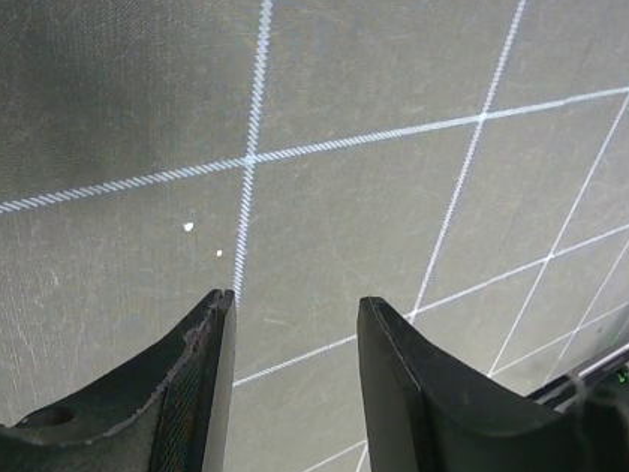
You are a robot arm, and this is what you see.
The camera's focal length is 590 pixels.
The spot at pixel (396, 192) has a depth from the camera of 230 mm.
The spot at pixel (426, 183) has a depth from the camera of 237 mm.
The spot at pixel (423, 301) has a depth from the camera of 296 mm.
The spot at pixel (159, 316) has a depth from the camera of 197 mm.
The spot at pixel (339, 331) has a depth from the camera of 267 mm.
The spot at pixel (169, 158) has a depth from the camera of 162 mm.
